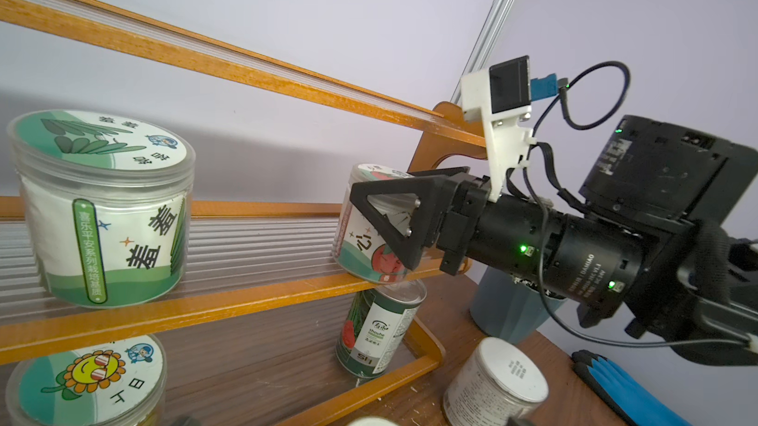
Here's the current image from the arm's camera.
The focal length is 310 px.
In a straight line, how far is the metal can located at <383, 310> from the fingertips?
24.2 centimeters
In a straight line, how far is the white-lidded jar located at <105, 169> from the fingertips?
15.5 centimeters
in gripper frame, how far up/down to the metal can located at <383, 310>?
12.0 centimeters down
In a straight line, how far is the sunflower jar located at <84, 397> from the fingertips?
19.6 centimeters
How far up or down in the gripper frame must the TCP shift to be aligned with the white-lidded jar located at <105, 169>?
5.1 centimeters up
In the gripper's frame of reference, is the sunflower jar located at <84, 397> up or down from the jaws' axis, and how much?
7.8 centimeters down
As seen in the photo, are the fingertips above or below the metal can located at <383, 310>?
below
